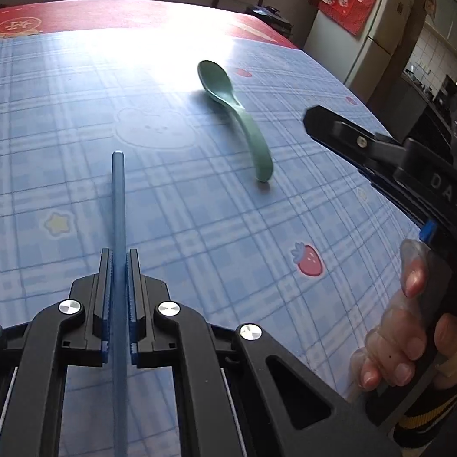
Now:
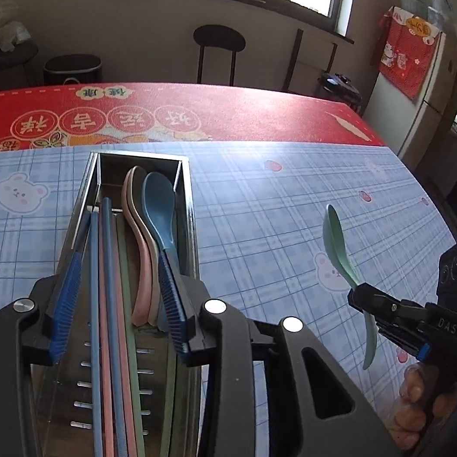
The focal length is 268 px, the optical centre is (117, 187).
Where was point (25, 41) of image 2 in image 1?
out of view
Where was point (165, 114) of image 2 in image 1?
[7, 24]
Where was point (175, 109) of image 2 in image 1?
[21, 19]
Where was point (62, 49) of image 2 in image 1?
out of view
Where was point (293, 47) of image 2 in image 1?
out of view
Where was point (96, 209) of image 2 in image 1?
out of view
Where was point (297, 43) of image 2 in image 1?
out of view
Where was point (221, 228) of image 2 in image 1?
out of view
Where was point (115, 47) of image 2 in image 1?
out of view
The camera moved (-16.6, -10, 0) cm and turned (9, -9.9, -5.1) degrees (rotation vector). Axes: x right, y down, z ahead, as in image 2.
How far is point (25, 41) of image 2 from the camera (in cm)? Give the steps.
In image 1: out of view, so can't triangulate
Depth by eye ≈ 83.9 cm
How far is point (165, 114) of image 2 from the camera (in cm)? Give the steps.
In image 1: (7, 24)
Lens distortion: too large to triangulate
Depth by eye ≈ 40.7 cm
